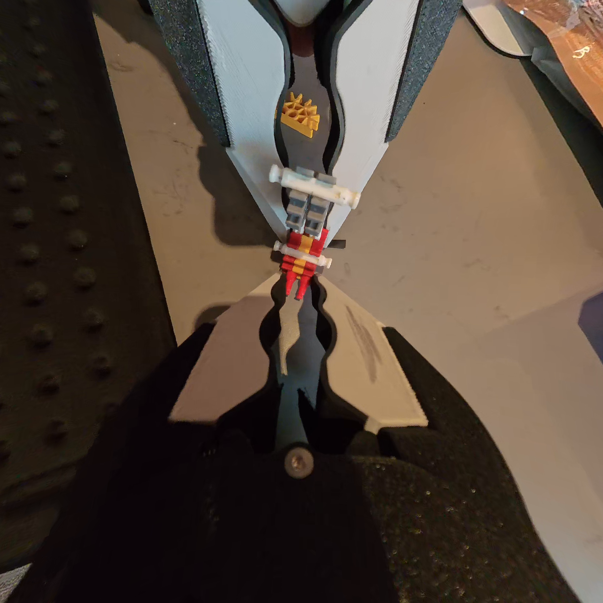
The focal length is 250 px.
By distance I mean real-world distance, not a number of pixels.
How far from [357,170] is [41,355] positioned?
0.169 metres

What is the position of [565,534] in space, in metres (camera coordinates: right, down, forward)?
(0.140, 0.123, 0.134)

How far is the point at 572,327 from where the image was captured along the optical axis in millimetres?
160

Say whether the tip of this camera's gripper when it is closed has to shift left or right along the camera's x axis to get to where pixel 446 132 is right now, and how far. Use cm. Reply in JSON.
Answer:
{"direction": "right", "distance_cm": 10.8}

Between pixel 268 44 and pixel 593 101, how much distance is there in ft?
0.793

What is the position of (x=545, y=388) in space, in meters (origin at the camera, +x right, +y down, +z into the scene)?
(0.145, 0.052, 0.151)

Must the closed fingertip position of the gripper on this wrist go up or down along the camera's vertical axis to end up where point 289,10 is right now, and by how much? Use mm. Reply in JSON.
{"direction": "up", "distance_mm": 93}

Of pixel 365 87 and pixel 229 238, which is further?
pixel 229 238

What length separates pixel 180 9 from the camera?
7.6cm

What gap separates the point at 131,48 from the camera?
0.613 feet

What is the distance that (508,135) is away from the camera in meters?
0.192

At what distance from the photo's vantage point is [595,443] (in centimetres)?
14.5

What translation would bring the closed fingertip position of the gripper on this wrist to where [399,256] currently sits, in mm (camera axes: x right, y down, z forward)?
(63, -15, 12)

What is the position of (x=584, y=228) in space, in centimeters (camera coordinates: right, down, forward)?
(19.8, -5.1, 17.7)

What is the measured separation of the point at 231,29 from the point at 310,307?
119 millimetres

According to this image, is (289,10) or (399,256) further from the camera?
(399,256)

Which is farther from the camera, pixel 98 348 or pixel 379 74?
pixel 98 348

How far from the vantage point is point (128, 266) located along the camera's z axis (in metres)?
0.135

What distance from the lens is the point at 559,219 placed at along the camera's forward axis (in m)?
0.178

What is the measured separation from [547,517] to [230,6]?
0.857ft

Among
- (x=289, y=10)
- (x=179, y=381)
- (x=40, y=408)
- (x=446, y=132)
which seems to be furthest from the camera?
(x=446, y=132)

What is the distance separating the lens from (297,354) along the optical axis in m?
0.146

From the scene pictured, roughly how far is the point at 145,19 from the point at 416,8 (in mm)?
231

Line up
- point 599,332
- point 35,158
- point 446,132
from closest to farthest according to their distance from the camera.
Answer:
1. point 35,158
2. point 599,332
3. point 446,132

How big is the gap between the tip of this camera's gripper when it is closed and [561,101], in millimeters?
259

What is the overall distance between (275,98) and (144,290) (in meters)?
0.111

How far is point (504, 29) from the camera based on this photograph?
0.211m
